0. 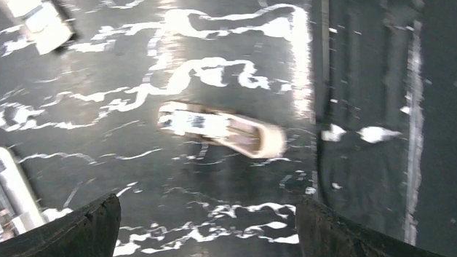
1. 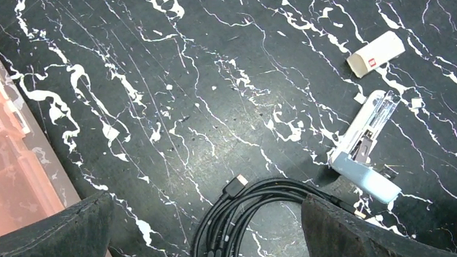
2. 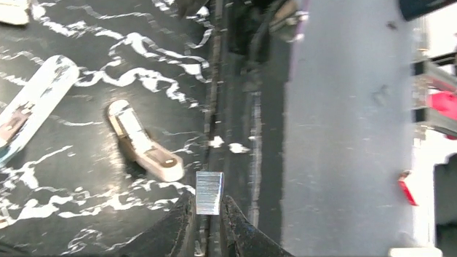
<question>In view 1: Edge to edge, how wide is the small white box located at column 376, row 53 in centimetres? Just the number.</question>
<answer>2.7</answer>
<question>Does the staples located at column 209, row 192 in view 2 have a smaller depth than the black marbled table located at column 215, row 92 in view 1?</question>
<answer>Yep.</answer>
